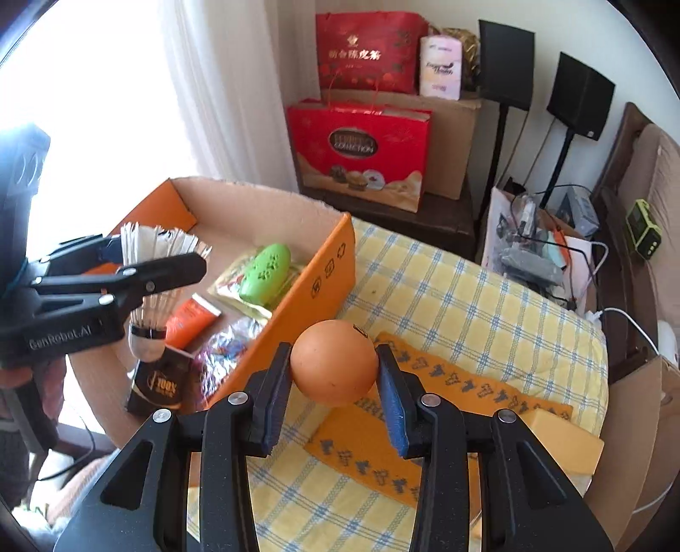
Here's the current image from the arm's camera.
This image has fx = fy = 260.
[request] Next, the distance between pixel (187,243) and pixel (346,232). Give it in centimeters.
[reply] 12 centimeters
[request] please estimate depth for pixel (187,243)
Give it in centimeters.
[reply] 13 centimeters
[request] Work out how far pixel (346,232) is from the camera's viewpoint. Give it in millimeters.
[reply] 199 millimeters
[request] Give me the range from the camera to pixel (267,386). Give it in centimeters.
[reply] 8 centimeters
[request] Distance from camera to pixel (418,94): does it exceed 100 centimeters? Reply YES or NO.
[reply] NO
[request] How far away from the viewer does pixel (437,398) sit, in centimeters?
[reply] 8 centimeters
